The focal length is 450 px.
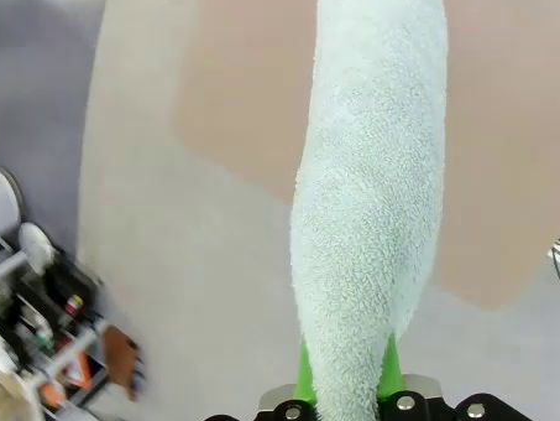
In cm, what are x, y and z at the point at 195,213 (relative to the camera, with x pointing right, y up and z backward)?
(-37.0, -1.2, -195.2)

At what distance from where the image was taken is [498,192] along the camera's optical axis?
0.536 m

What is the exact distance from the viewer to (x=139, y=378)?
9.150 feet

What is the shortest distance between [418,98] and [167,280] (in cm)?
219.3

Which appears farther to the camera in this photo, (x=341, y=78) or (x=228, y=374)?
(x=228, y=374)

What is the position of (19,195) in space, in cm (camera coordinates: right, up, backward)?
(-169.0, 11.6, -257.2)

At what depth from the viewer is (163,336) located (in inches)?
96.11

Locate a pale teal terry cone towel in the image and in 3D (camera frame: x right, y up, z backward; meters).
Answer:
(371, 213), at (0.028, -0.001, -0.137)

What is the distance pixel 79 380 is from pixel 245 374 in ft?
3.965

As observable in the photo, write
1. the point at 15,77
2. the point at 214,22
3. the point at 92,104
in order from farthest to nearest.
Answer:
the point at 15,77 → the point at 92,104 → the point at 214,22

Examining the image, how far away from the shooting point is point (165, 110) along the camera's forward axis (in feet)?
5.910

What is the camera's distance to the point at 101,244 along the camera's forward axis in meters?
2.351

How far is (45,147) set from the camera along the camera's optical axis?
226.2 centimetres

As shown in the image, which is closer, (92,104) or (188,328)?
(92,104)

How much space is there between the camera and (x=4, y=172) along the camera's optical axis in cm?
256.2

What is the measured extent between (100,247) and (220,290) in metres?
0.794

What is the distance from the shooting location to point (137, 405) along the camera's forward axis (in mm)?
2972

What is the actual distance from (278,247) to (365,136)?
1.691 meters
